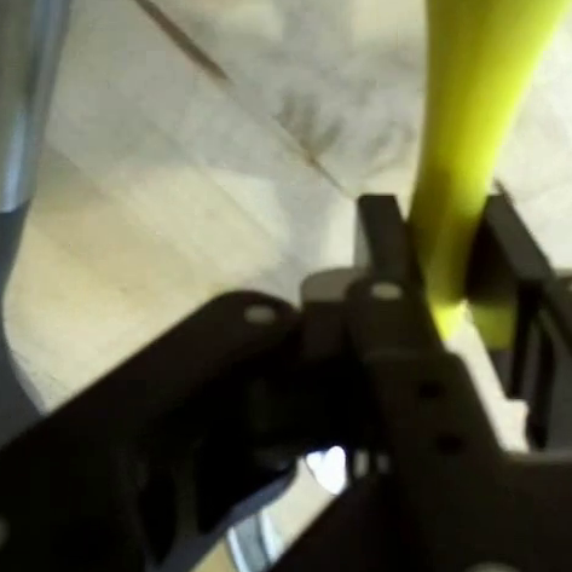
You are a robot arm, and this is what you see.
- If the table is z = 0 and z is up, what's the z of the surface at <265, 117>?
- 0 mm.
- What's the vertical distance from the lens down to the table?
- 161 mm.
